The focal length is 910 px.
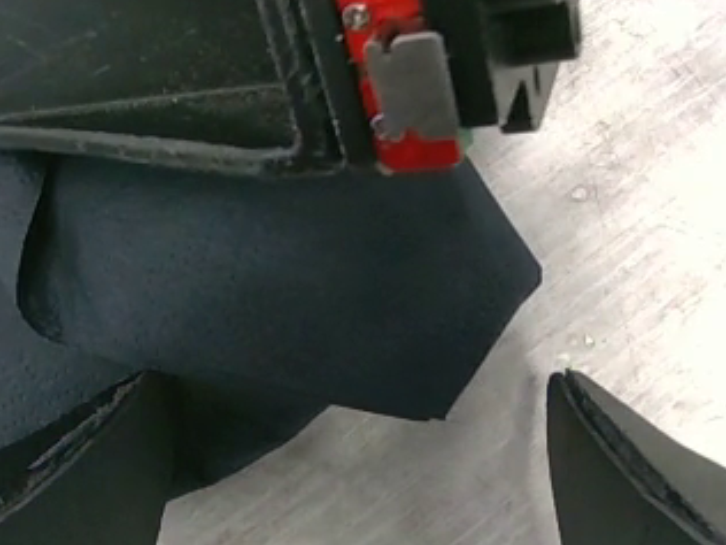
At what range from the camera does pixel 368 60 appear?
72 mm

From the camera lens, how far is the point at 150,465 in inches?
5.32

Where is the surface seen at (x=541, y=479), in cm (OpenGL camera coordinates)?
(3.3, -3.8, -16.4)

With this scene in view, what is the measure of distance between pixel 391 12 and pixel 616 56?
0.11 meters

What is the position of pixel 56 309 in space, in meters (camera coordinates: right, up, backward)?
(-0.051, -0.006, -0.153)

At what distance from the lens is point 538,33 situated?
0.07 metres

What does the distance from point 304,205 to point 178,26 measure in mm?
56

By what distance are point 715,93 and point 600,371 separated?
0.187 ft

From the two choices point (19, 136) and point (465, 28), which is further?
point (19, 136)

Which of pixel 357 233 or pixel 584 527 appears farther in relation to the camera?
pixel 357 233

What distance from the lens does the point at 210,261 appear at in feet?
0.49

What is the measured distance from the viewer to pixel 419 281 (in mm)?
149

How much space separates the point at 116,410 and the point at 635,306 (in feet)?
0.31

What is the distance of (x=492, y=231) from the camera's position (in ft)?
0.50

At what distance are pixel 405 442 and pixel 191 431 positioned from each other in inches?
1.47

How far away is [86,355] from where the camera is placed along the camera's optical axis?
154 millimetres

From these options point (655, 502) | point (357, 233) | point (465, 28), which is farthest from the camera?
point (357, 233)

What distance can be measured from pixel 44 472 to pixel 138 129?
0.04 metres

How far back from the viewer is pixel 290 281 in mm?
148

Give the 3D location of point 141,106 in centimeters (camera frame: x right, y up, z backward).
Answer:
(-2.5, 1.8, -10.2)

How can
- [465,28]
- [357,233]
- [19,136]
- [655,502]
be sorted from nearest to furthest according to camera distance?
1. [465,28]
2. [655,502]
3. [19,136]
4. [357,233]

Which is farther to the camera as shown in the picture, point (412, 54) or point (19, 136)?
point (19, 136)

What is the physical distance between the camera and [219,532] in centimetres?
15.7
